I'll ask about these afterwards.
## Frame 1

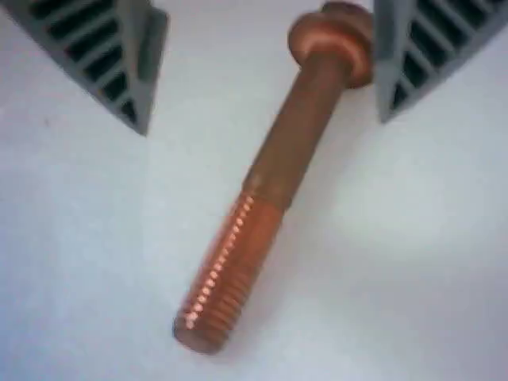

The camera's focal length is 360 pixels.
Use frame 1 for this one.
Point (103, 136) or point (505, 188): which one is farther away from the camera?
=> point (505, 188)
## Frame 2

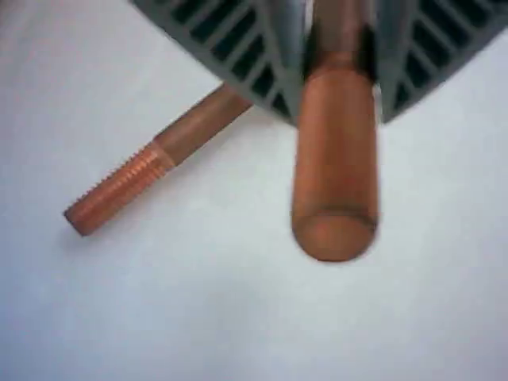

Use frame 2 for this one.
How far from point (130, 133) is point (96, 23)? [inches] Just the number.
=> 2.1
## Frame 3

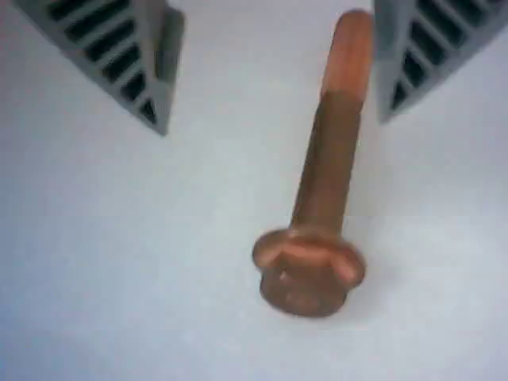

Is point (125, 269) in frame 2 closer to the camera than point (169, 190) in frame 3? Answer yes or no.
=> no
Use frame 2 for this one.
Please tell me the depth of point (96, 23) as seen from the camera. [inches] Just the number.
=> 6.7
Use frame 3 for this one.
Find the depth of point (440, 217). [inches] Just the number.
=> 7.8
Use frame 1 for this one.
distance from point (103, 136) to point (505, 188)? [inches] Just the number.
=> 7.5
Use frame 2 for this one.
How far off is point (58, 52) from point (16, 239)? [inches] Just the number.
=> 4.8
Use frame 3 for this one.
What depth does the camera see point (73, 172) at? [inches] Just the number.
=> 6.1
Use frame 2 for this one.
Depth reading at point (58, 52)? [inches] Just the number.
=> 6.9
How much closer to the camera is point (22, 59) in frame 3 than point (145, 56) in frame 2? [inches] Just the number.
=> 1.7
